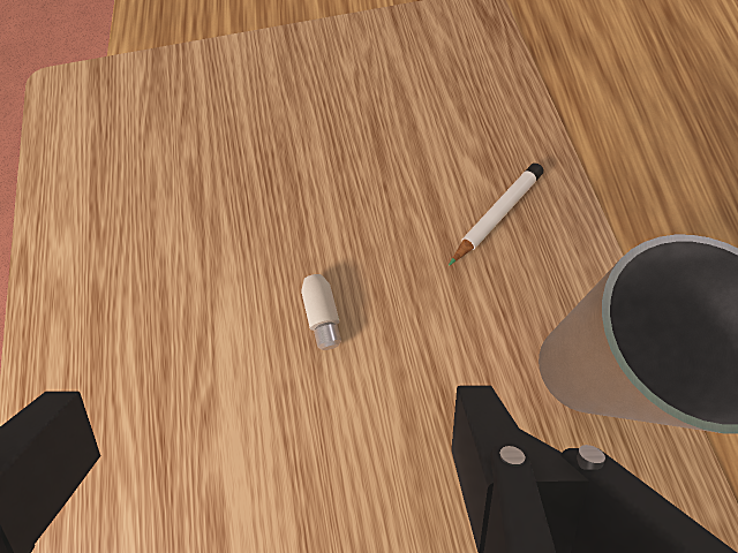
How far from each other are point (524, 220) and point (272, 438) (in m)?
0.210

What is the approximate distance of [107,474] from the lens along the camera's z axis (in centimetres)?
23.9

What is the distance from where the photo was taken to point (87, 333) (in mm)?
268

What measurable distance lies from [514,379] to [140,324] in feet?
0.762

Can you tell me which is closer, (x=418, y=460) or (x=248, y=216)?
(x=418, y=460)

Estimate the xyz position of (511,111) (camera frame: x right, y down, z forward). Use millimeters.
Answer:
(106, -123, 319)

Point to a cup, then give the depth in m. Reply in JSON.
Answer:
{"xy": [655, 336], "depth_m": 0.225}

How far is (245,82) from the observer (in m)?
0.335

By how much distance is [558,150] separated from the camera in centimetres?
30.6

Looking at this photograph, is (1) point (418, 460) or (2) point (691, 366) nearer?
(2) point (691, 366)

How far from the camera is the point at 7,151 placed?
4.409 ft

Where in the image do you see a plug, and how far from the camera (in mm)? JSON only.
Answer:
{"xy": [321, 311], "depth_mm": 250}

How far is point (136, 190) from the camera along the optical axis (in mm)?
303

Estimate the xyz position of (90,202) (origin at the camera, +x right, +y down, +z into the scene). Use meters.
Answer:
(-0.196, -0.052, 0.301)

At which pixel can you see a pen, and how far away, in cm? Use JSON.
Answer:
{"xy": [498, 211], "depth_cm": 27.9}

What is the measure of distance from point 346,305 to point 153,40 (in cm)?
28.3

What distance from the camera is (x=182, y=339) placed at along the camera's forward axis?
265 millimetres

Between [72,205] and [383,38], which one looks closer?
[72,205]

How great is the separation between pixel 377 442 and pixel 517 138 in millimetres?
230

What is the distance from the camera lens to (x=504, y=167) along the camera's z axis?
0.302 metres
